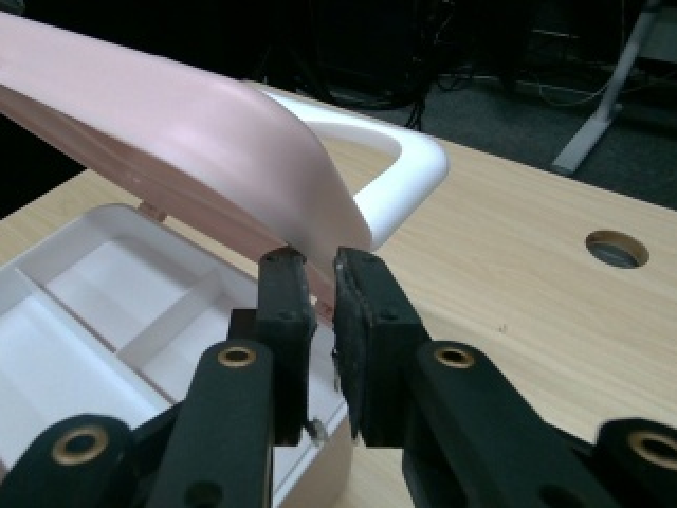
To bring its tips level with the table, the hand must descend 9.2 in.
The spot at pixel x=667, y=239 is 0.0 in above the table.
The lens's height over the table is 12.5 in.
